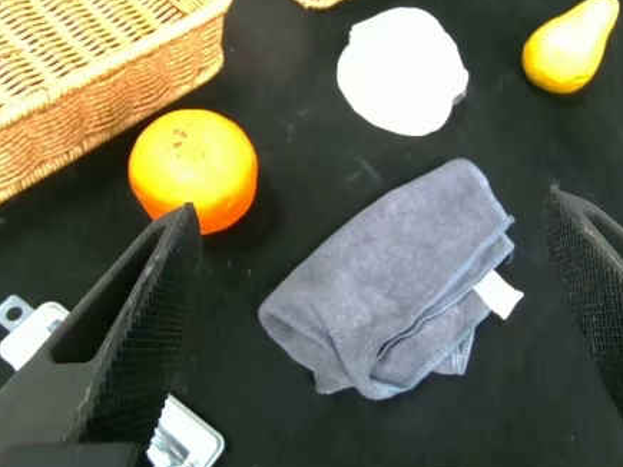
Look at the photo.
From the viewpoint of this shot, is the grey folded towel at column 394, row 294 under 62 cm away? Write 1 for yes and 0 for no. 1
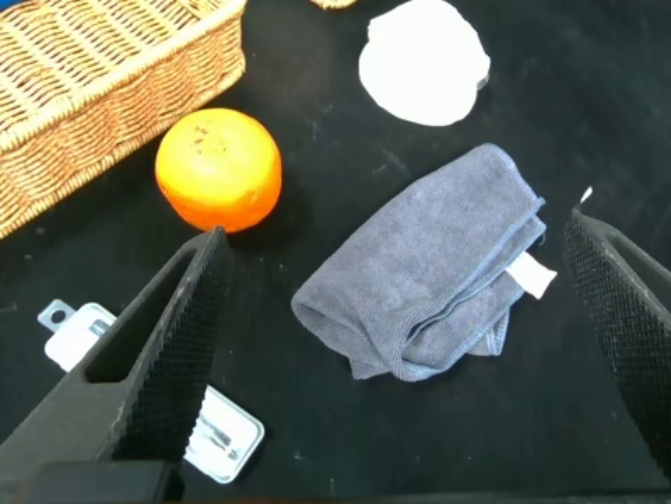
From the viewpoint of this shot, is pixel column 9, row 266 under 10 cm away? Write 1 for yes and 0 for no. 0
